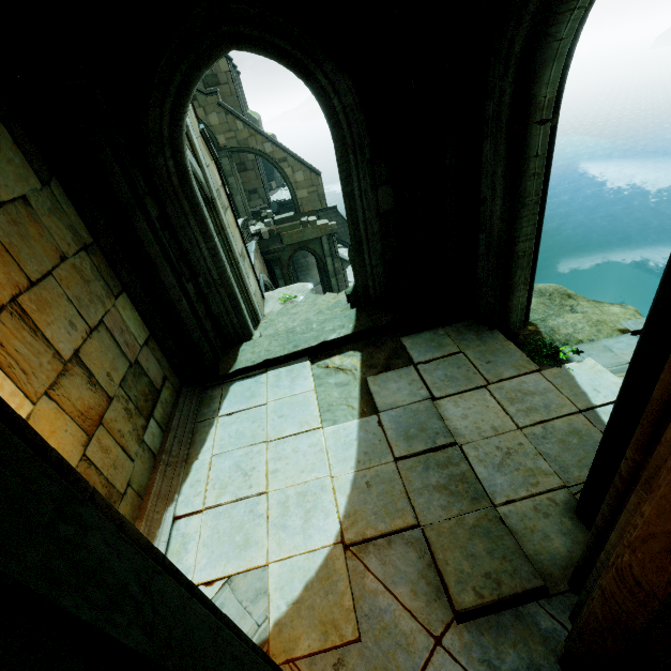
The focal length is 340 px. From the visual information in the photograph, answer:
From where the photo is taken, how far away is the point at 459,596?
9.45ft

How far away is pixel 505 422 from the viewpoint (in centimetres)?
434

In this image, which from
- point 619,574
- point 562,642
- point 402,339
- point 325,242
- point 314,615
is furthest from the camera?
point 325,242

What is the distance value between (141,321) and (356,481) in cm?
391

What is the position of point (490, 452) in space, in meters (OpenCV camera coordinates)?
(1.83, 1.37, 4.03)

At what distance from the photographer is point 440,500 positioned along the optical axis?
3.71 m

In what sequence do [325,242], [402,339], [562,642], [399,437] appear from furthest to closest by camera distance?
[325,242], [402,339], [399,437], [562,642]

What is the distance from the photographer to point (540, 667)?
8.41 ft

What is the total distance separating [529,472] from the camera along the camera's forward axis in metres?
3.74

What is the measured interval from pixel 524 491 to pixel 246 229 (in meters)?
18.8

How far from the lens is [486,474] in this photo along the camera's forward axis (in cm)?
382

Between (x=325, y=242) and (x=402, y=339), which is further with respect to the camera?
(x=325, y=242)

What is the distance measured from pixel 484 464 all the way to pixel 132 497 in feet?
13.3

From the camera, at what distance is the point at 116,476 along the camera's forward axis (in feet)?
12.4

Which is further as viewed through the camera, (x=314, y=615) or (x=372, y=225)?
(x=372, y=225)

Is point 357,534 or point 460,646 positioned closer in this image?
point 460,646

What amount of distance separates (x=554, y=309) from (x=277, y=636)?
6.33 meters

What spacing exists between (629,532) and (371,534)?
7.94 feet

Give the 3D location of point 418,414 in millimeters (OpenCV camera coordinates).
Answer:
(1135, 1076, 4648)

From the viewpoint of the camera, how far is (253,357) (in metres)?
6.30

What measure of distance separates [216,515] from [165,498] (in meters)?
0.74

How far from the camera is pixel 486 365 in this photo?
17.0 feet

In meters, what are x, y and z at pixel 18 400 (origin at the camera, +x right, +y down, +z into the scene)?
(-2.65, 0.55, 2.88)
